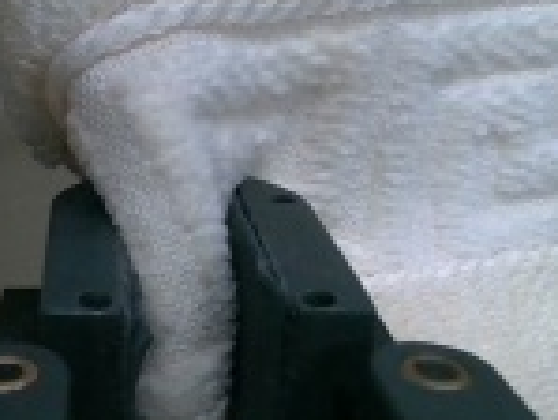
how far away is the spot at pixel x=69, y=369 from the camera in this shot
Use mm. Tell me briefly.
The z-distance from the camera to the spot at pixel x=69, y=369 is 76mm.
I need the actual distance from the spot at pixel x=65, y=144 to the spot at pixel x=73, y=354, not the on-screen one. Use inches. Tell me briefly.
The 3D distance between the spot at pixel x=65, y=144 and the spot at pixel x=73, y=354 comes to 1.4in.
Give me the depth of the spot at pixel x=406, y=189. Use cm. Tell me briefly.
Along the camera's viewing axis, the spot at pixel x=406, y=189 is 12.2cm out.
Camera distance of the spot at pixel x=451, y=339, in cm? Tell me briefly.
The spot at pixel x=451, y=339 appears at a camera distance of 11.6cm.
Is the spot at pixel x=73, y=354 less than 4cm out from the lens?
no
